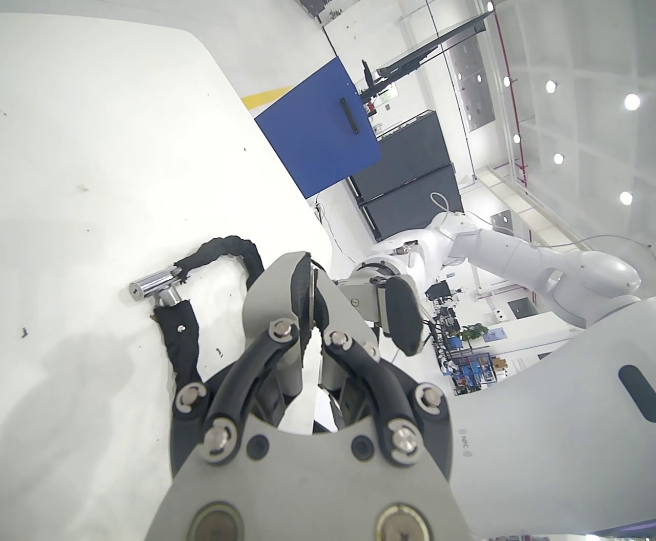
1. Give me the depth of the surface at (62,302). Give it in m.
About 0.173 m.
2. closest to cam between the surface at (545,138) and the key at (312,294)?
The key at (312,294).
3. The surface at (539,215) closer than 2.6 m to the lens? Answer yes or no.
No.
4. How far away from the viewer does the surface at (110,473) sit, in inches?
About 6.3 in.
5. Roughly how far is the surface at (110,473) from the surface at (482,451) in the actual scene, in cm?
About 44.7 cm.
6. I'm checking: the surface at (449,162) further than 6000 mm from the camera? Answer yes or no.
No.
